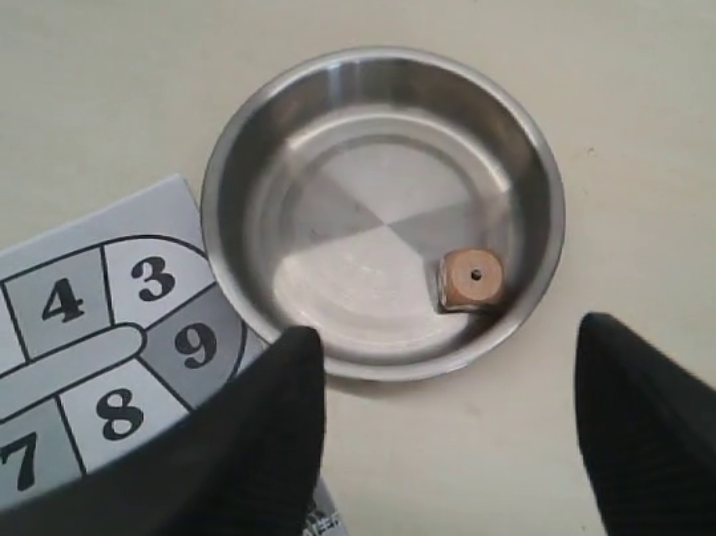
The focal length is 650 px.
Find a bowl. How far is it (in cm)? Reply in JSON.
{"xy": [376, 161], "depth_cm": 38.0}
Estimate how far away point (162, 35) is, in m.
0.404
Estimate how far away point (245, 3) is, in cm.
41.9
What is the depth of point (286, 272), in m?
0.351
